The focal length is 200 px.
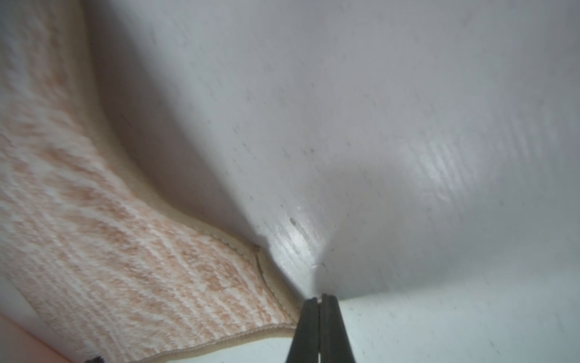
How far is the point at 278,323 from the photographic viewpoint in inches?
4.31

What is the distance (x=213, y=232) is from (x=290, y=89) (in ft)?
0.220

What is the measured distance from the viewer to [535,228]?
6.6 cm

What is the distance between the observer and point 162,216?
3.48 inches

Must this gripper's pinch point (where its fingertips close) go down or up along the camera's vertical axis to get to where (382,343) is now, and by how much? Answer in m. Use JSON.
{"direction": "down", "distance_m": 0.023}

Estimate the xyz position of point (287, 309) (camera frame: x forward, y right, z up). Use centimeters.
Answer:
(10.4, -0.6, -5.9)

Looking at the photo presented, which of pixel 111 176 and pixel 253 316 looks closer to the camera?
pixel 111 176

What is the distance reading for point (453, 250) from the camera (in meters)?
0.076

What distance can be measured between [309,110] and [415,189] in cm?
4.4

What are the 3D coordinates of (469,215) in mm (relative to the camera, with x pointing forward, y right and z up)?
(69, 58, -9)

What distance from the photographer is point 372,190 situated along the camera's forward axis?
7.3 cm

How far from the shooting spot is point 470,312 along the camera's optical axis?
8.5 centimetres

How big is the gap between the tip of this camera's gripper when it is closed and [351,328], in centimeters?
2.9

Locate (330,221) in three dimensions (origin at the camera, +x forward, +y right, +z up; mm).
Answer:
(82, 13, -13)

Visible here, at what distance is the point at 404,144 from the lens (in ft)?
0.211

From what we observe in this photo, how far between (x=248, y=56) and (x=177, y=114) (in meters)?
0.034

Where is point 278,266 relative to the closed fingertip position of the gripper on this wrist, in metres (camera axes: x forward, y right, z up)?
(0.004, -0.015, 0.015)

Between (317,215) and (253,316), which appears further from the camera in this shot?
(253,316)

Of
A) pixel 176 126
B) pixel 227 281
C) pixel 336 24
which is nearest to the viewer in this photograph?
pixel 336 24

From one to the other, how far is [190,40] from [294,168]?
51 mm

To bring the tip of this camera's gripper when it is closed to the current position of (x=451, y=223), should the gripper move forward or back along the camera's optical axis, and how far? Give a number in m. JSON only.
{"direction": "back", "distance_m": 0.023}

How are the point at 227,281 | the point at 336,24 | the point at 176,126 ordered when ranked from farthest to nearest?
the point at 227,281 → the point at 176,126 → the point at 336,24

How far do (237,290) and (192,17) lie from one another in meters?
0.108

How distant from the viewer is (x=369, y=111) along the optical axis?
0.206 feet

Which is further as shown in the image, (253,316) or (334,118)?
(253,316)

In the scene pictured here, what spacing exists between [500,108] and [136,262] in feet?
0.524

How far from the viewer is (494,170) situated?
62 mm
